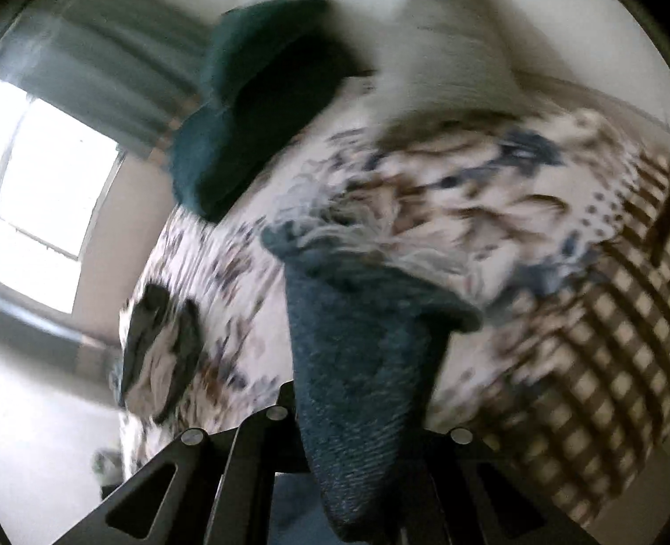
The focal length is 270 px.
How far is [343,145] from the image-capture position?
0.403 m

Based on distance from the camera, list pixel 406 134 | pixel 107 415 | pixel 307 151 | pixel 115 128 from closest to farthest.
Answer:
1. pixel 406 134
2. pixel 307 151
3. pixel 115 128
4. pixel 107 415

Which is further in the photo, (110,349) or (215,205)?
(110,349)

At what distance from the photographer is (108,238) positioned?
55.79 inches

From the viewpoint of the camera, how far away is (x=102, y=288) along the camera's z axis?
1.528 metres

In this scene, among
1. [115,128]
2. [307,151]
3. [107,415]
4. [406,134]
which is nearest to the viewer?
[406,134]

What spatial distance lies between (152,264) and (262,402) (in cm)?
117.7

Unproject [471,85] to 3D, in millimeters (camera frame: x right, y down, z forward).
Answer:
(139, -192, 204)

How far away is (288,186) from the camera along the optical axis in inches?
18.31

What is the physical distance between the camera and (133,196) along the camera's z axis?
1395 mm

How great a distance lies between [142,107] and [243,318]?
1.571 m

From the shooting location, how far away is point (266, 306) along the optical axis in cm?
34.8

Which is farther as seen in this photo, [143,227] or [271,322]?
[143,227]

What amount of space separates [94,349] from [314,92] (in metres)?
2.424

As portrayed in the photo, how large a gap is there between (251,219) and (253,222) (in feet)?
0.060

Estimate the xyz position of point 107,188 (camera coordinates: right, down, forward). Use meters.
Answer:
(-1.475, -0.583, 1.271)

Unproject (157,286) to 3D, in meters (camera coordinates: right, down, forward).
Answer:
(-0.426, 0.027, 0.558)

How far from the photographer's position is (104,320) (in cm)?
163.7

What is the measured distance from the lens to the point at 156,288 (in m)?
0.553

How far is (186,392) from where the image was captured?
0.420m

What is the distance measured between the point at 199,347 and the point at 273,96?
0.574 meters

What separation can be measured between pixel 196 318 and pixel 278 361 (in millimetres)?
306

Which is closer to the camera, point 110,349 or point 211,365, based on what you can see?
point 211,365
